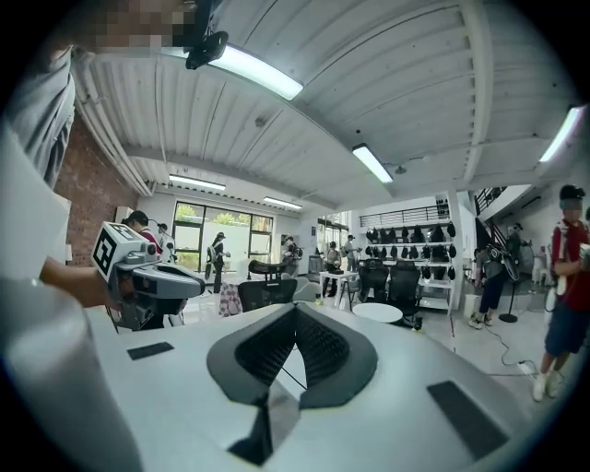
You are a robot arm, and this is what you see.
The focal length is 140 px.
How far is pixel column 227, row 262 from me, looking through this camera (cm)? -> 437.3 cm
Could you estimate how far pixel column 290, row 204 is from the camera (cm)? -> 371.8 cm
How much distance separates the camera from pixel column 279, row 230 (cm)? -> 524.9 cm
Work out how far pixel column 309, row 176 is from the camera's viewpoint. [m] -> 2.936 m
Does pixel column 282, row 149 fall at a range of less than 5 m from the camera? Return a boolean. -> true
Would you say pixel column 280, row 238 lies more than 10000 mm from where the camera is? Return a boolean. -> false
